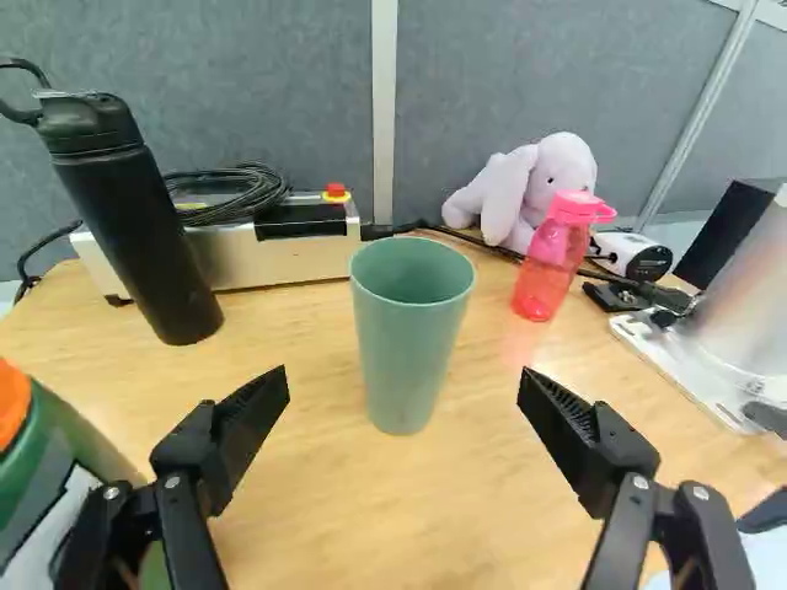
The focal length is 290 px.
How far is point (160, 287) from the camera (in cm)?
30.3
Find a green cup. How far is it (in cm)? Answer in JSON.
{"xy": [412, 320], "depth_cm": 17.6}
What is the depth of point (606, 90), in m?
0.632
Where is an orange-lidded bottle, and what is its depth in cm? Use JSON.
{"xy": [73, 446], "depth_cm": 9.8}
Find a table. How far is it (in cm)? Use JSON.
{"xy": [370, 530], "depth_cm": 22.0}
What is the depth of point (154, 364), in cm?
32.6
